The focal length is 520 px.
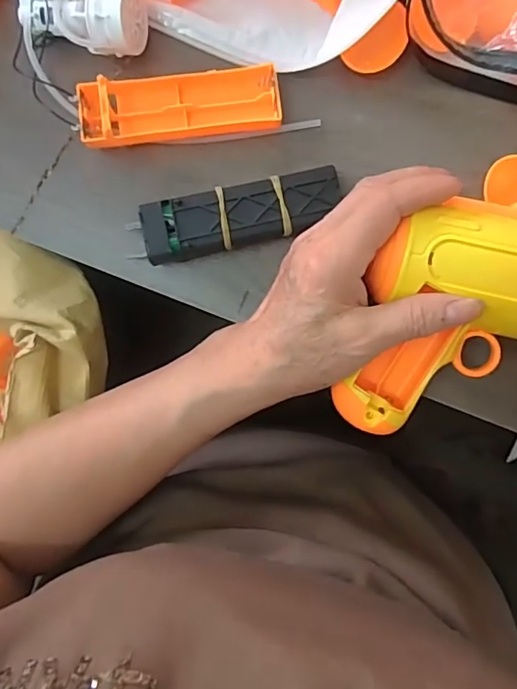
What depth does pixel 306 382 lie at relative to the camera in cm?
24.7

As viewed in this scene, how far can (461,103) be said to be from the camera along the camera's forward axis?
283mm

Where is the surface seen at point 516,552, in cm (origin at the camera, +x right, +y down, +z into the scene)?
(19.8, 15.6, 41.3)

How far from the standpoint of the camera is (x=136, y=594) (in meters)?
0.214

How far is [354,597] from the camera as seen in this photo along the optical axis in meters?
0.249

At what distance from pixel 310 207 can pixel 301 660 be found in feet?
0.664

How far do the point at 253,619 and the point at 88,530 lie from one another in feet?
0.379

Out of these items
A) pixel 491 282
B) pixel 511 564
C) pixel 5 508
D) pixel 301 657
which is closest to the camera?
pixel 301 657

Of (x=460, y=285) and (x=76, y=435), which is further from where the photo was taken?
(x=76, y=435)

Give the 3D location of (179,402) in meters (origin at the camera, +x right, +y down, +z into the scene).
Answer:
(-0.039, 0.027, 0.261)

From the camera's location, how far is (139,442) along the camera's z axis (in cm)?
26.5

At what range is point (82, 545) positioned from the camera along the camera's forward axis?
0.948 feet

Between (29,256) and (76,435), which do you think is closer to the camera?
(76,435)

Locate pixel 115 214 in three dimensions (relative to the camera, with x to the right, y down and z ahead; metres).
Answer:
(-0.084, -0.078, 0.300)

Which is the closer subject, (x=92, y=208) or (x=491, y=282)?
(x=491, y=282)

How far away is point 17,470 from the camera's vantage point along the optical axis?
0.273 metres

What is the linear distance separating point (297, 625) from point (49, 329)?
0.220 meters

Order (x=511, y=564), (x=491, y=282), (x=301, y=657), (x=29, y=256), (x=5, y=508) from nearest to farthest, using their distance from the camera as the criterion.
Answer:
(x=301, y=657), (x=491, y=282), (x=5, y=508), (x=29, y=256), (x=511, y=564)

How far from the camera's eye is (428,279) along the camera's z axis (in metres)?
0.237

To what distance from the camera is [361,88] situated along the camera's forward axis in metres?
0.285

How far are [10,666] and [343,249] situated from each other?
0.647ft

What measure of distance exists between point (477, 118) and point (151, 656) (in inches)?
11.82

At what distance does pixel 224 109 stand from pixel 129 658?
0.259 meters
